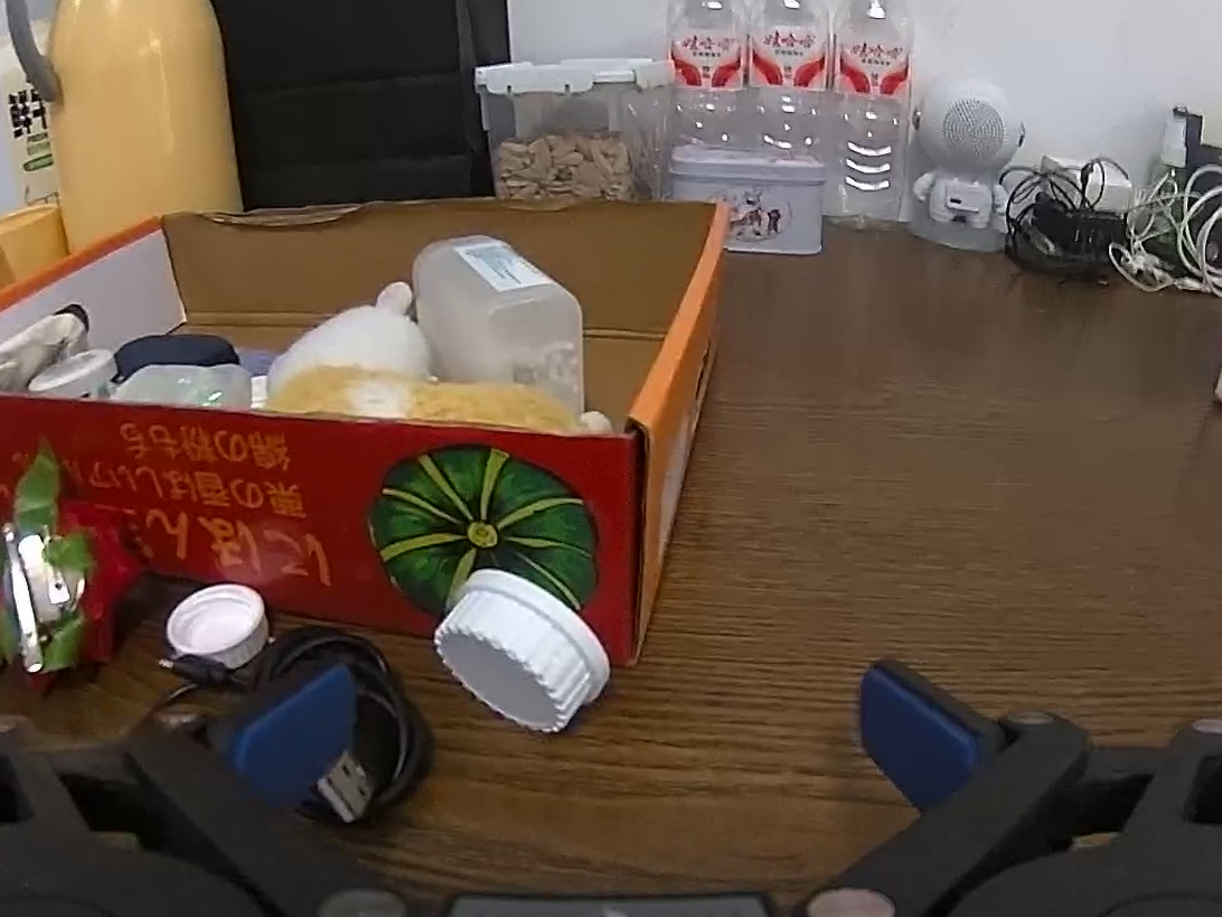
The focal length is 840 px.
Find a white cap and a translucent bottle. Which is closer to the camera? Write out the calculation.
White cap: pixel (525, 654), depth ~ 17.4 cm
Translucent bottle: pixel (873, 33), depth ~ 53.0 cm
Depths: 17.4 < 53.0
Closer: white cap
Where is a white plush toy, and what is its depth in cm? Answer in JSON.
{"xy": [369, 336], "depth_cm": 26.7}
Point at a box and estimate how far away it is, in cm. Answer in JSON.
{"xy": [257, 498], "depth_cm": 20.7}
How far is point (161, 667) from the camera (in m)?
0.210
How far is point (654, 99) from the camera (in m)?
0.532
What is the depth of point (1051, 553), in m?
0.251
